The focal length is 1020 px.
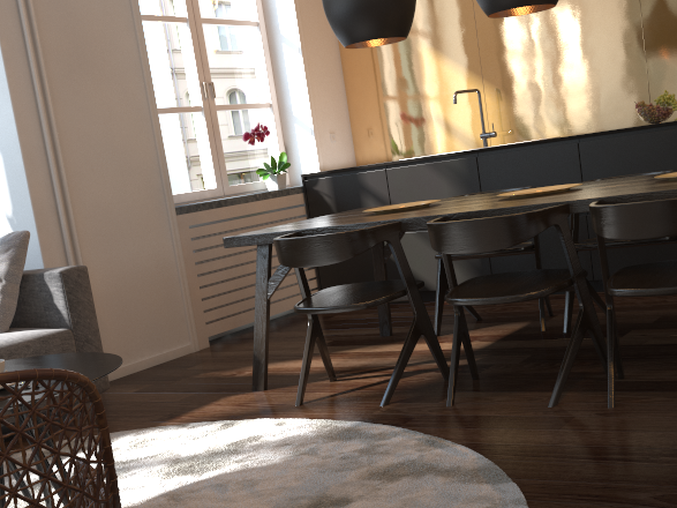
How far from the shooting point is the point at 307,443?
3412 mm

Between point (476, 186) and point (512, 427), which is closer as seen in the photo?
point (512, 427)

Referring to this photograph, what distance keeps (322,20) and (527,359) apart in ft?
11.8

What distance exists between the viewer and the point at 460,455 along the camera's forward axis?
9.89 ft

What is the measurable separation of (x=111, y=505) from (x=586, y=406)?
219cm

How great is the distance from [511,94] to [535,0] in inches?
102

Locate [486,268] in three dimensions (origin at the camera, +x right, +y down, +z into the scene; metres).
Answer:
(0.88, 0.09, 6.05)

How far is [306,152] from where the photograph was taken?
6.93 m

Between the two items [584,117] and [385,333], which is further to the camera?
[584,117]

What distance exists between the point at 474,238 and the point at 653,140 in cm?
235

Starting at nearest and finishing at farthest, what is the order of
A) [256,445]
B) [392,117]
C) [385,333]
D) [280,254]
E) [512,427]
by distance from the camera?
[512,427] → [256,445] → [280,254] → [385,333] → [392,117]

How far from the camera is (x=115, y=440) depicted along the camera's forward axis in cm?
389

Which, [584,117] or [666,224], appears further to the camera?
[584,117]

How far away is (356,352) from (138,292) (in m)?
1.27

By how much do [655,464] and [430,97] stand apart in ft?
14.8

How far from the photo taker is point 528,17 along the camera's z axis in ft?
21.0

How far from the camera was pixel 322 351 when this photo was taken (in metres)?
4.32

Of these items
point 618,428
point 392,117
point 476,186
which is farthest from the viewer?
point 392,117

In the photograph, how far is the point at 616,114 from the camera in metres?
6.19

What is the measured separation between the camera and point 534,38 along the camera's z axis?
6.41 meters

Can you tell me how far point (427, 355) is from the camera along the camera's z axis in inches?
184

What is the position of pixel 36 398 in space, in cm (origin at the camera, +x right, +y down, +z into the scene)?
(-72, 34, 244)

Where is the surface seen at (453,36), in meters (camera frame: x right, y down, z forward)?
(0.75, -1.41, 6.71)
